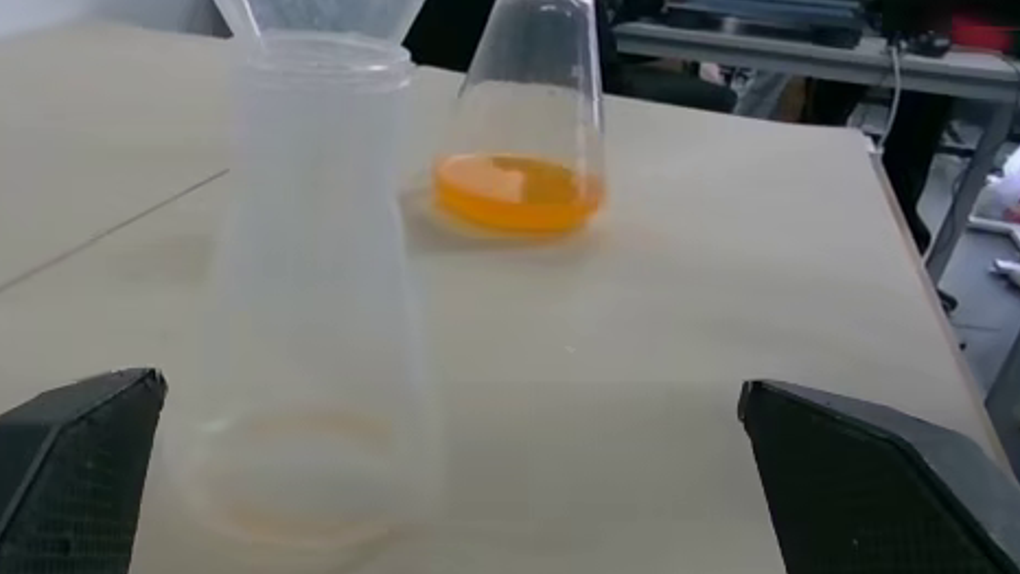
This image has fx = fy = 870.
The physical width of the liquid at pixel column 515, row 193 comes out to 3.6 centimetres.
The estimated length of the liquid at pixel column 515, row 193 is 8.8 centimetres.
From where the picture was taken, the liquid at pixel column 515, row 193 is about 43.2 centimetres away.
